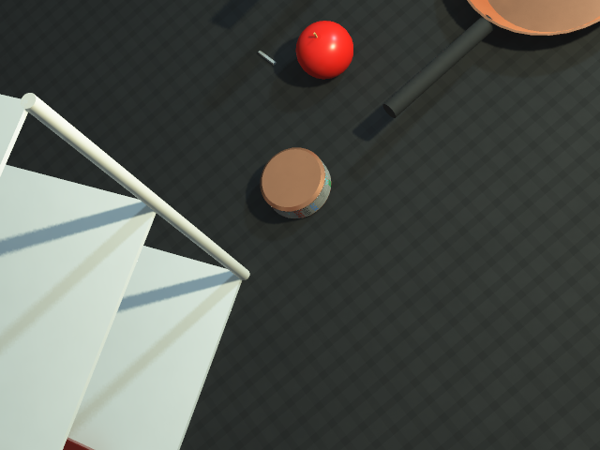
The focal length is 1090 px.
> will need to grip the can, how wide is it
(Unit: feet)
0.3 ft
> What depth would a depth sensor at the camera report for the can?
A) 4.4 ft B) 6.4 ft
A)
